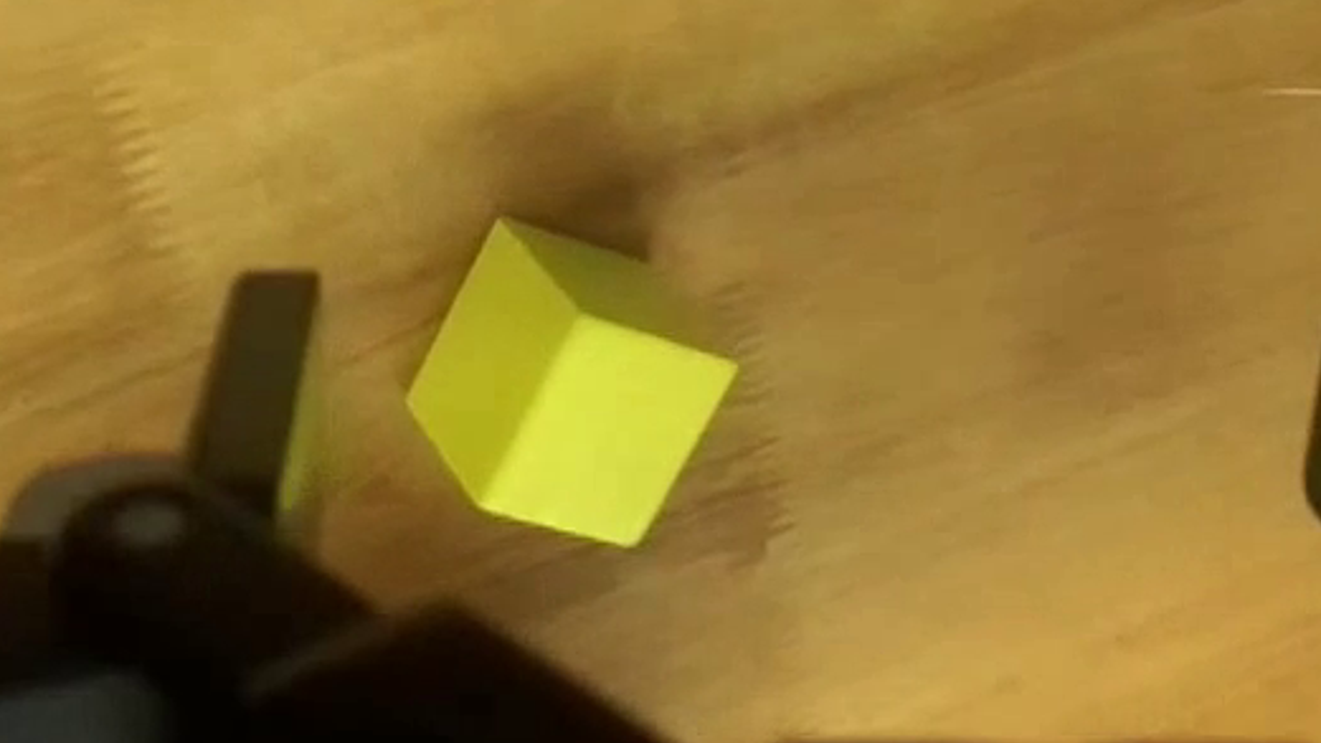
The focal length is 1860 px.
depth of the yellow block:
26 centimetres
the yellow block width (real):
4 centimetres
